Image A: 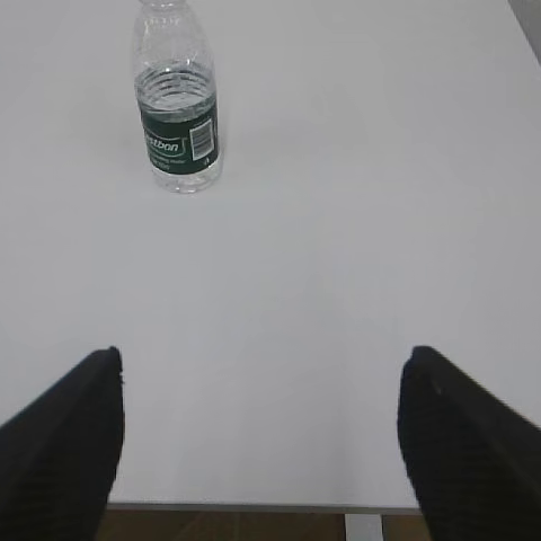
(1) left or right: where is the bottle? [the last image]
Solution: left
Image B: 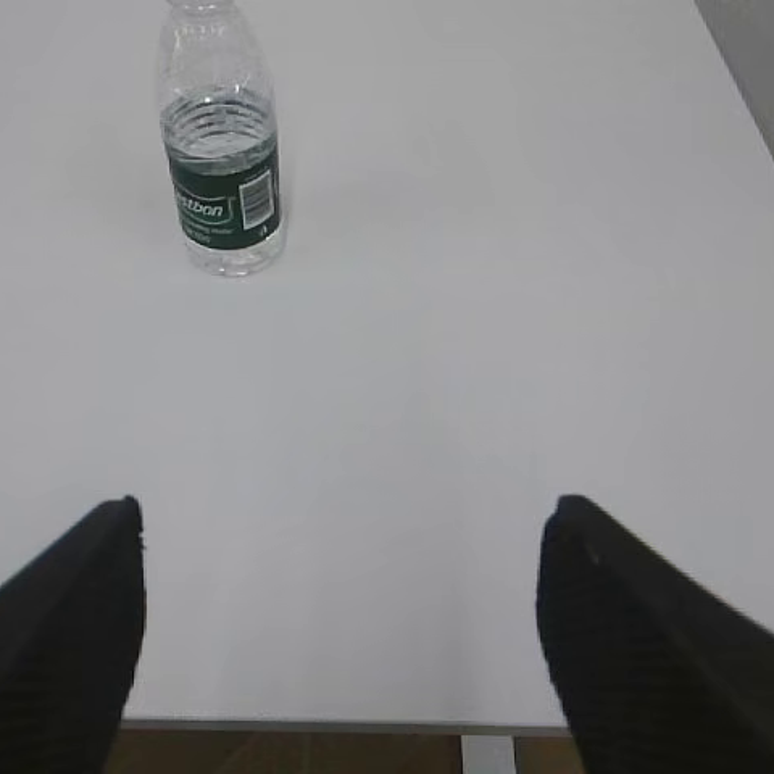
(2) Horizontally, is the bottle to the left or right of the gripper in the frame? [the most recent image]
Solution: left
